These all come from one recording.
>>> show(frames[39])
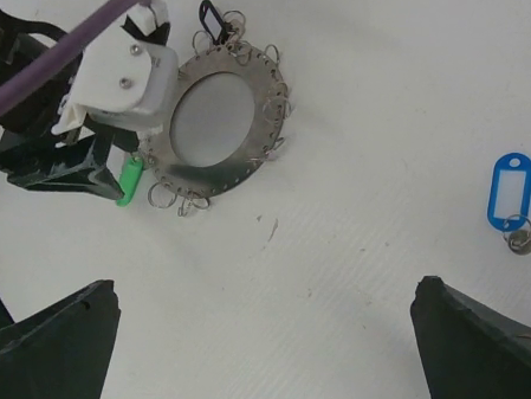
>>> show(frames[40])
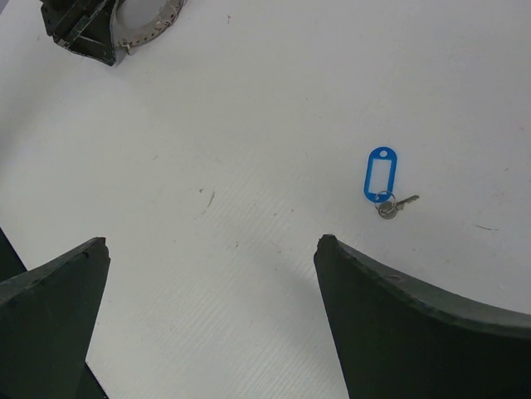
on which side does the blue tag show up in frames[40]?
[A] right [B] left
A
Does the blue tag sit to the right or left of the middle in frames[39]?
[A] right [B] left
A
